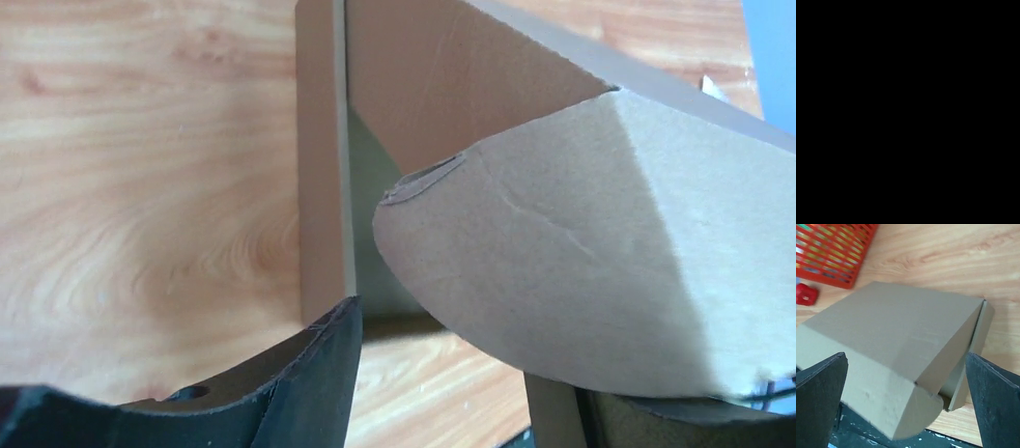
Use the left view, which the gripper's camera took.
**Measure the gap from the fingertips to the box at <578, 259>. Answer in a sentence.**
It measures 0.079 meters.

